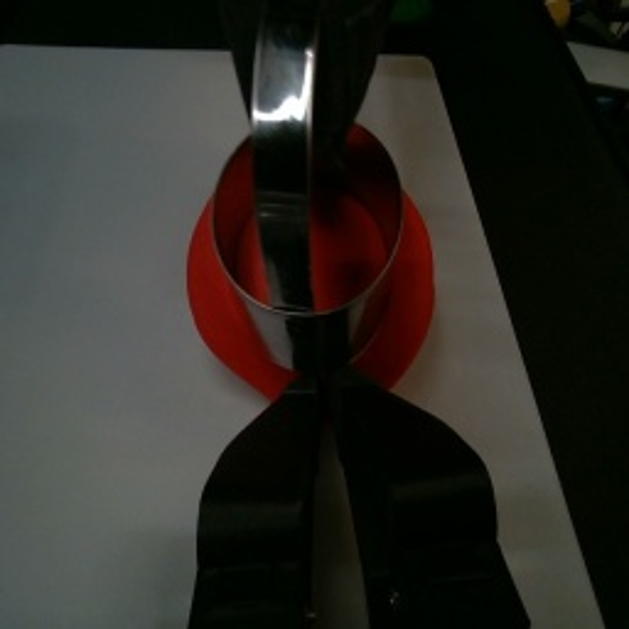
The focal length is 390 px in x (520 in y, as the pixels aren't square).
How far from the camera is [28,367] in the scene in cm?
16.7

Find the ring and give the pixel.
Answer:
[308, 246]

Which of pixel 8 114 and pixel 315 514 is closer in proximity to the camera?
pixel 315 514

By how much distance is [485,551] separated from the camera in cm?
7.0

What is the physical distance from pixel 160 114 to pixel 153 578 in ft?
0.650

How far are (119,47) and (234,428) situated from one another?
0.227m

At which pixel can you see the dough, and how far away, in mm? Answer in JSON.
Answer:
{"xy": [222, 308], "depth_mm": 141}

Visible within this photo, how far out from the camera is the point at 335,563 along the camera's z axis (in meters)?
0.140

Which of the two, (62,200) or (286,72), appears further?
(62,200)

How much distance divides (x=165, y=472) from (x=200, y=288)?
0.189 feet

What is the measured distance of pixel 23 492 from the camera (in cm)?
14.7

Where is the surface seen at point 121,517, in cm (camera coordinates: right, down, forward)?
(-7.4, 5.8, 14.5)

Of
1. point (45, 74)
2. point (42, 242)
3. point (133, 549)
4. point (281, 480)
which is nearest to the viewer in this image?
point (281, 480)

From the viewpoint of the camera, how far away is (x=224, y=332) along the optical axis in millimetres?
138

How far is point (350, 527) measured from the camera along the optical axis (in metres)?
0.145

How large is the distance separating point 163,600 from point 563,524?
15.4 centimetres

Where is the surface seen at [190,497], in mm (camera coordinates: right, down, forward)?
(-48, 53, 149)

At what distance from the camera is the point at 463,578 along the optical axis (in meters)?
0.067

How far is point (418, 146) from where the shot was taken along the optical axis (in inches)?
9.32
